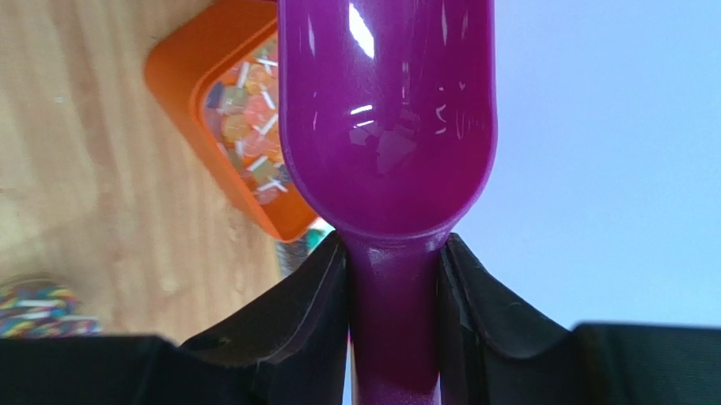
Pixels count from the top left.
Question: Estimate how far from the lens point (24, 304) is. (Unit: meters) Just the number.
Answer: 0.317

Question: Estimate how far from the lens point (684, 93) is. (Unit: meters) Just the number.
Answer: 0.471

Question: Estimate how far from the lens point (139, 98) is. (Unit: meters) Just the number.
Answer: 0.329

